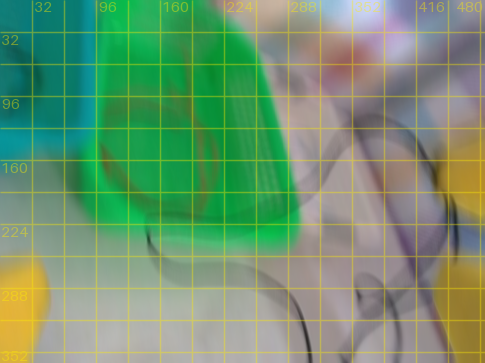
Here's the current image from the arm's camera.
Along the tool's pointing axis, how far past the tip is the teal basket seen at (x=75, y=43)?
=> 30.7cm.
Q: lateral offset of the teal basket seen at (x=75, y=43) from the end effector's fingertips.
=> Left: 15.8cm.
